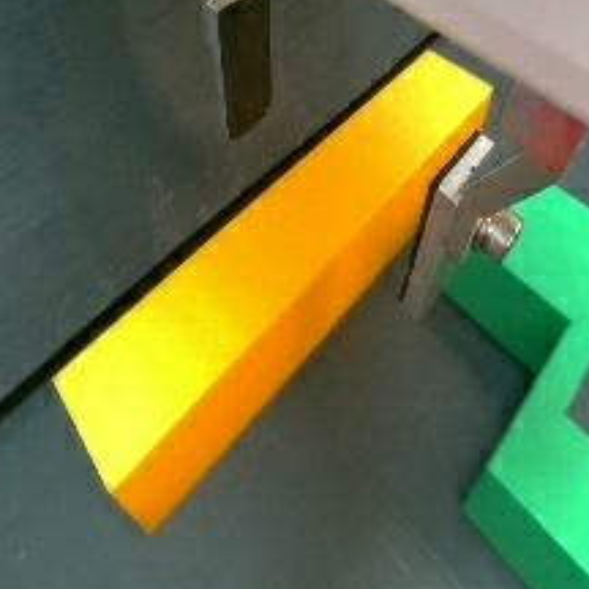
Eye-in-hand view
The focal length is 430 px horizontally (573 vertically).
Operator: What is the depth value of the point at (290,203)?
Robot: The camera is 16.5 centimeters from the point at (290,203).
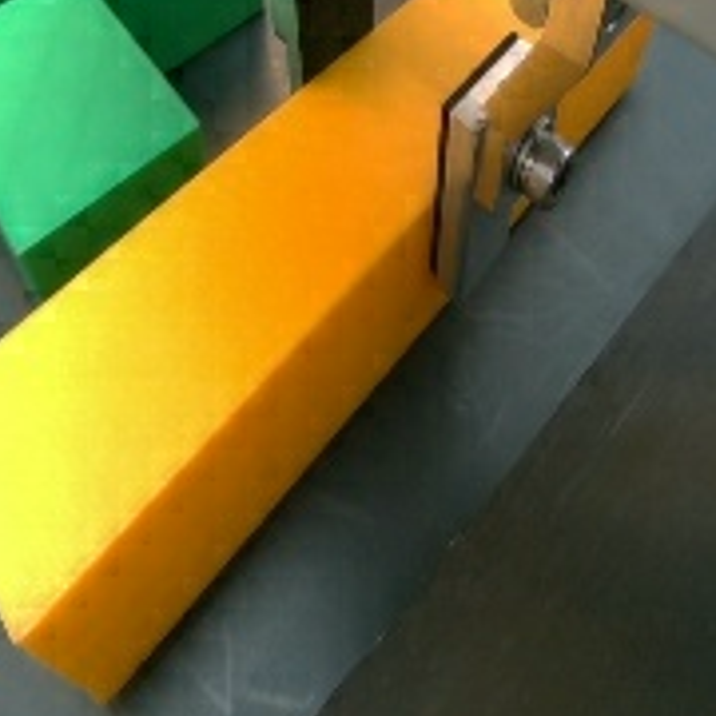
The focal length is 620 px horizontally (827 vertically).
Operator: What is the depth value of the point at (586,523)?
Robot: The camera is 11.0 centimeters from the point at (586,523).
